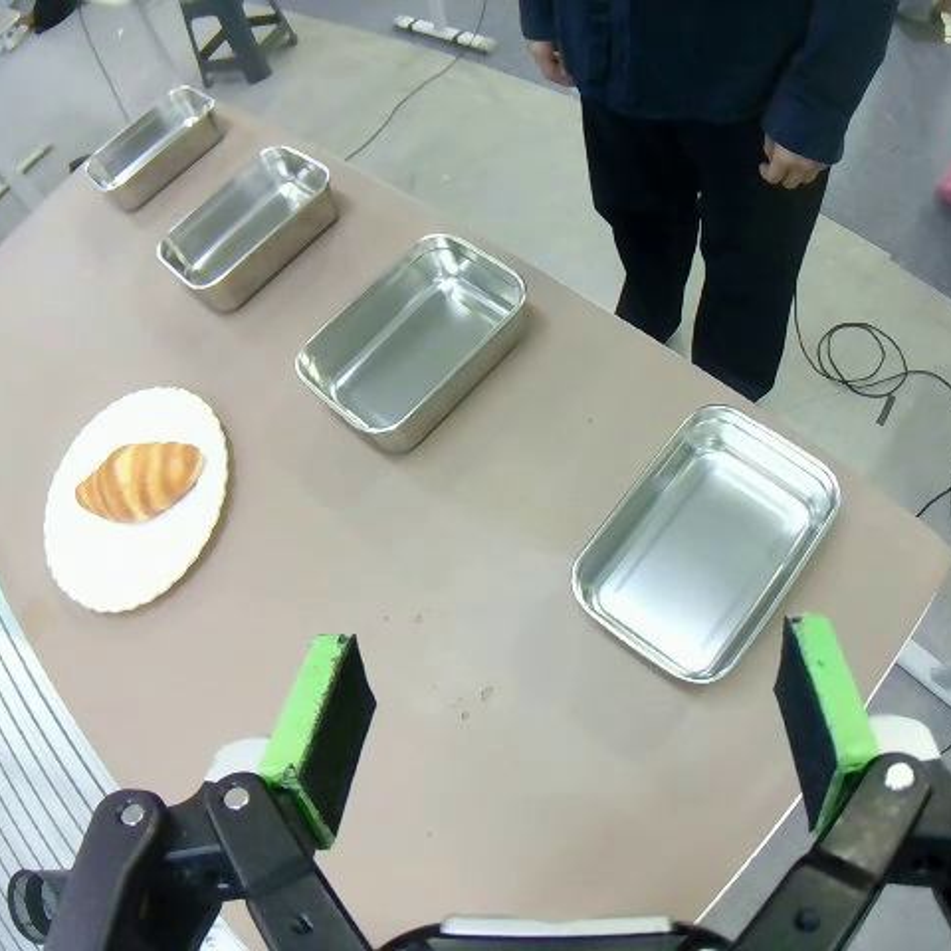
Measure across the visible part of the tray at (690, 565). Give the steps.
Real span ~ 13.6 cm
Edge pixels: (635, 487), (781, 596)
Apparent span = sqrt((781 - 635)**2 + (596 - 487)**2) = 182 px
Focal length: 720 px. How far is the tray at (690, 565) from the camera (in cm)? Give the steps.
Distance from the camera = focal length * real span / apparent span = 720 * 13.6 / 182 = 53.8 cm
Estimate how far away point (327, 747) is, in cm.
11.4
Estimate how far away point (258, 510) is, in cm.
57.8
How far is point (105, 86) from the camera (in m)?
2.104
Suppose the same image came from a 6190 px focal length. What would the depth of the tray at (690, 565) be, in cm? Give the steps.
Distance from the camera = focal length * real span / apparent span = 6190 * 13.6 / 182 = 462.5 cm
